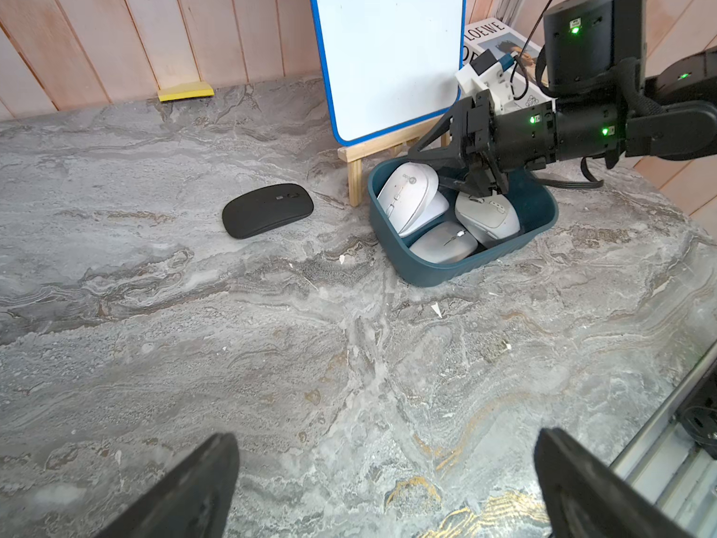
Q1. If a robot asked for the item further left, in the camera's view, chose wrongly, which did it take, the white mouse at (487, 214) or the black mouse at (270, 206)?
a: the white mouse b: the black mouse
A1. a

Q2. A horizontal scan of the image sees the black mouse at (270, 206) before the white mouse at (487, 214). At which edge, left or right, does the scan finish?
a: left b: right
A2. b

